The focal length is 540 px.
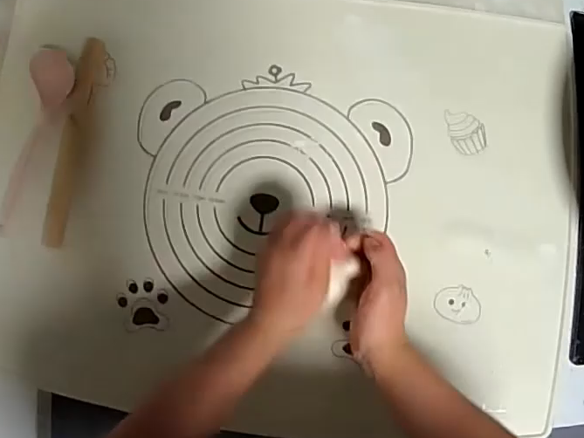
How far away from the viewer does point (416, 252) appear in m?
0.575

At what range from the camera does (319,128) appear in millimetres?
585

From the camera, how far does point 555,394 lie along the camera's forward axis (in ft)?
1.823

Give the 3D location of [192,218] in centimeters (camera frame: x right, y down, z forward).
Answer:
(-10.9, 0.0, 58.6)

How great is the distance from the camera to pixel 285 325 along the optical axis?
1.477 feet

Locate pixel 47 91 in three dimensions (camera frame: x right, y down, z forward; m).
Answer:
(-0.294, -0.142, 0.584)

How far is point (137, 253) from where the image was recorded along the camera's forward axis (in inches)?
23.06

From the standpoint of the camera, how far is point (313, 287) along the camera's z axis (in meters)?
0.457

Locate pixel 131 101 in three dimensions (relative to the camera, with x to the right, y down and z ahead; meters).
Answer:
(-0.186, -0.132, 0.593)

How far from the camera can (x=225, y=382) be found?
0.424m

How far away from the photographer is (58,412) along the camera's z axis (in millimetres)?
714

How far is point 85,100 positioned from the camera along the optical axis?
0.570 meters
